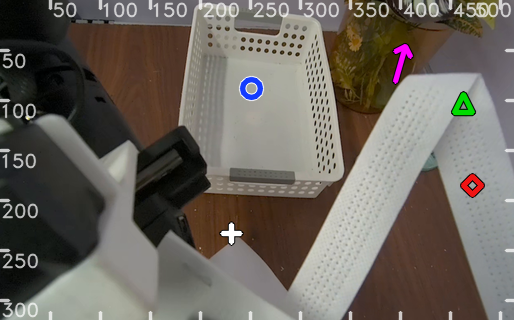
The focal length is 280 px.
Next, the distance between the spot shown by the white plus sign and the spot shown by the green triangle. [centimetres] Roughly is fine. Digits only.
31
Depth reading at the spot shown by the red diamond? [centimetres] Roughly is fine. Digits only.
13
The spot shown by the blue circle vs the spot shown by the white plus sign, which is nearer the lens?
spot shown by the white plus sign
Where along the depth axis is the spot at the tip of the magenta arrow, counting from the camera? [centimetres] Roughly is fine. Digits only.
42
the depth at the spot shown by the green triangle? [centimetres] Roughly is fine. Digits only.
13
